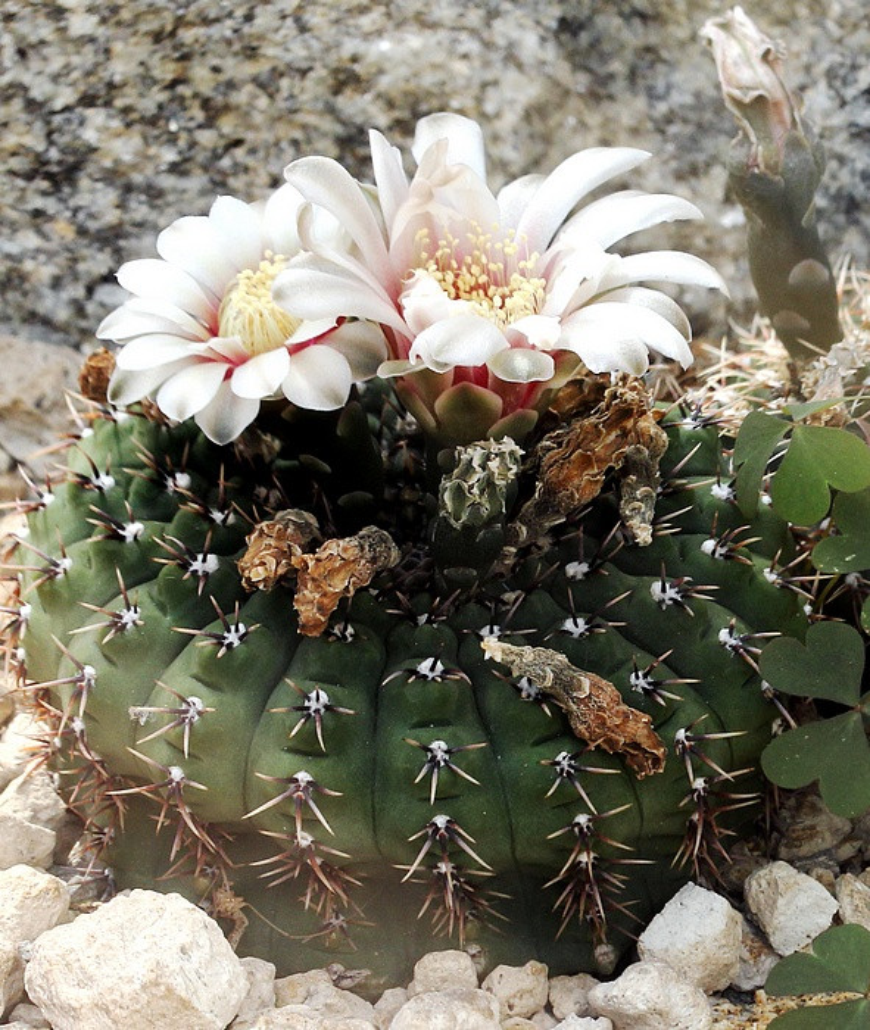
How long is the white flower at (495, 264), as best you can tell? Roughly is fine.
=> about 5 centimeters
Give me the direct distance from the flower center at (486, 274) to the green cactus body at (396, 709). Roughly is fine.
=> about 6 centimeters
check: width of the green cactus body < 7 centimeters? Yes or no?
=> no
